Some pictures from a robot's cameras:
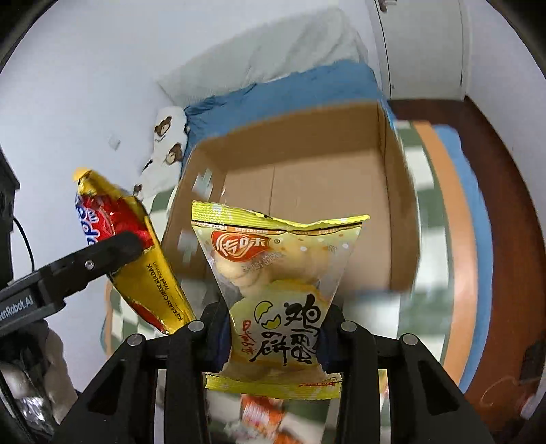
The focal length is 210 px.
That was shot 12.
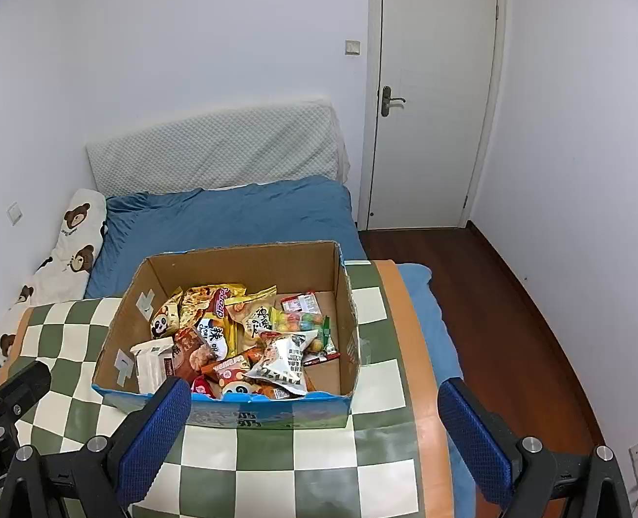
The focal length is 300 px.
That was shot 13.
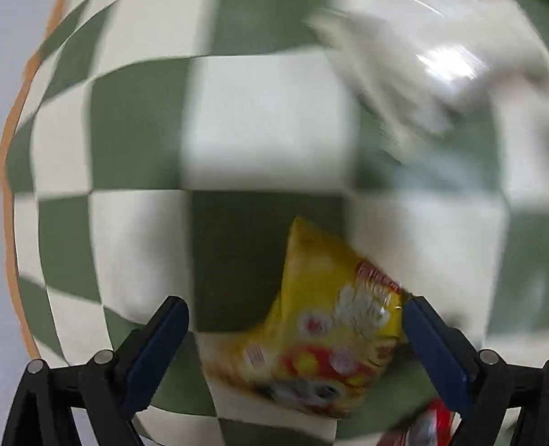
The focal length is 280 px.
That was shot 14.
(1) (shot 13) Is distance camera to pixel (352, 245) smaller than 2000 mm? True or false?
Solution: True
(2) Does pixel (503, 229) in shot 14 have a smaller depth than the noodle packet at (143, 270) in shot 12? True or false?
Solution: True
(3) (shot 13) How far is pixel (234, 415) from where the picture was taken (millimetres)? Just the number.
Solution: 296
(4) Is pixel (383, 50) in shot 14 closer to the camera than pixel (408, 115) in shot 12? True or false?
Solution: True
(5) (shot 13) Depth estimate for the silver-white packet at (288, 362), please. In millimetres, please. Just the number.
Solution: 344
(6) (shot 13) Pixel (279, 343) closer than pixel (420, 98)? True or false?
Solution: True
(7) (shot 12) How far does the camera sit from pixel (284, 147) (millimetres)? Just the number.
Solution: 273
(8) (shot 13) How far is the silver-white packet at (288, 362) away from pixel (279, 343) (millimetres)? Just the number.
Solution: 26
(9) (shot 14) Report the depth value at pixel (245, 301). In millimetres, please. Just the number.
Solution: 116
